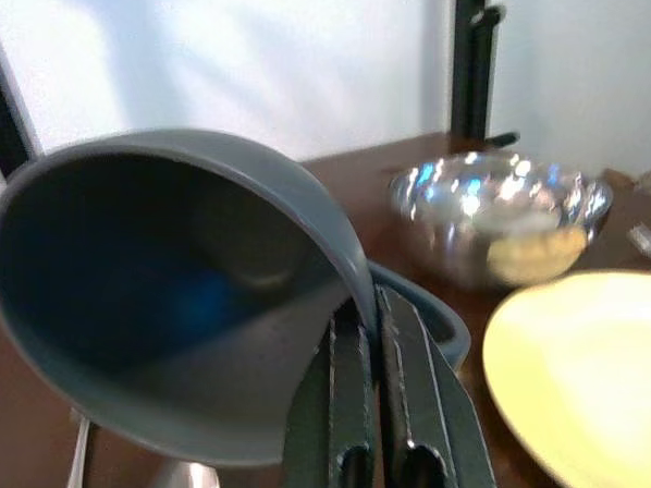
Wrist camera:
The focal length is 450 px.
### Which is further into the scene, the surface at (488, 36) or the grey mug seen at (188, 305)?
the surface at (488, 36)

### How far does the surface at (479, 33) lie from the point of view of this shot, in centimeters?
85.3 cm

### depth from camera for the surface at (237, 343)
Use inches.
5.3 in

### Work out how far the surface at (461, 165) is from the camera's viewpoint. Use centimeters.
39.5 cm

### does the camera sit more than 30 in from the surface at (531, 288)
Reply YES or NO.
NO

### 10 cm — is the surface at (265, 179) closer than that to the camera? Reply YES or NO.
YES

